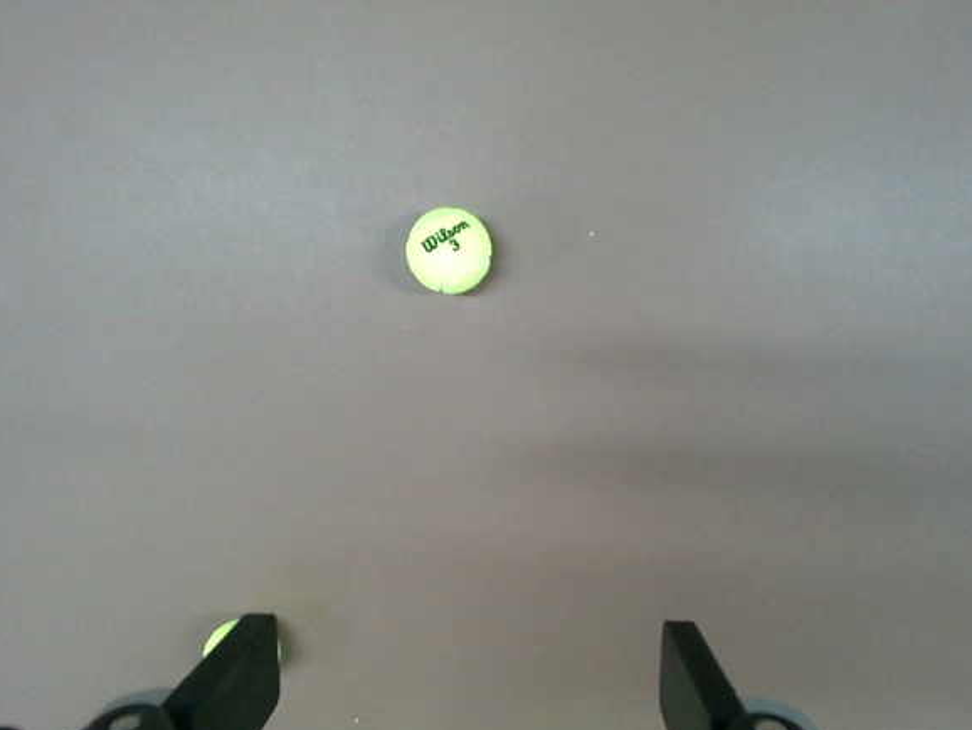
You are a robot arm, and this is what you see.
the 3d offset from hand to the ball at (448, 251) in hand frame
Give it in cm. -> left by 3.9, up by 15.5, forward by 35.6
